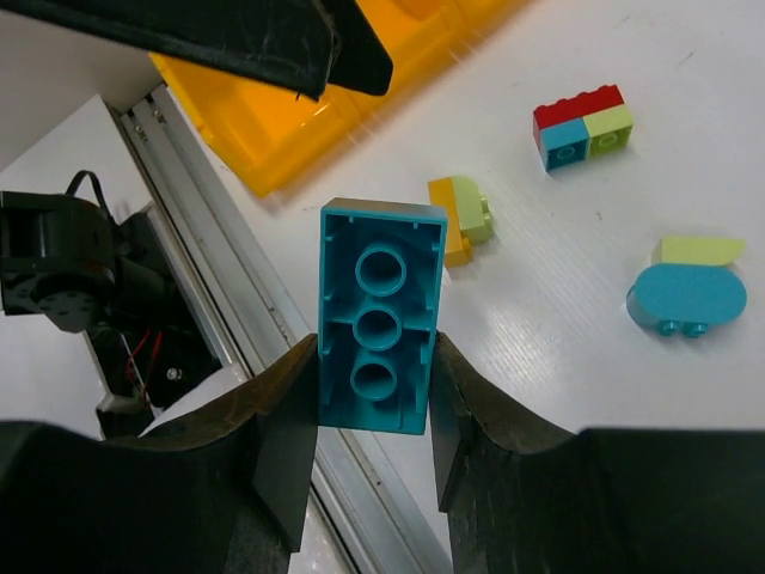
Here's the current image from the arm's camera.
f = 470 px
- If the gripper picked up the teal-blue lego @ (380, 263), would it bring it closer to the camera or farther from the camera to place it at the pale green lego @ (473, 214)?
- Farther
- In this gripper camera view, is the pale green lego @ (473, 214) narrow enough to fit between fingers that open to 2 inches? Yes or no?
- Yes
